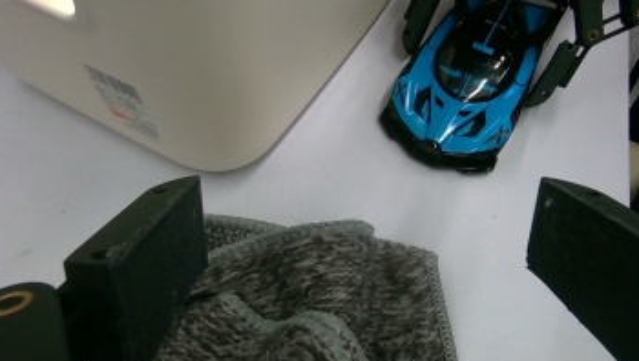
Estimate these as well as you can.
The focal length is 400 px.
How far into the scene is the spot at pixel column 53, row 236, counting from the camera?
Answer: 18.4 cm
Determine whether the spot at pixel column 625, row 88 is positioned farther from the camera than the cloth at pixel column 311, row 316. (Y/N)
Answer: Y
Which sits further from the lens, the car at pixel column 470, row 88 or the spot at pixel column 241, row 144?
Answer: The car at pixel column 470, row 88
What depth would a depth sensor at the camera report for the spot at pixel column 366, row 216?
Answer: 19.5 cm
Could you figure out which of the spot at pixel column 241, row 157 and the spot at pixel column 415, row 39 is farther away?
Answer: The spot at pixel column 415, row 39
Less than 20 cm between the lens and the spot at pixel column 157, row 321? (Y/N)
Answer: Y
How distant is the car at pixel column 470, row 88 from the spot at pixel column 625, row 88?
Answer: 12.8 cm
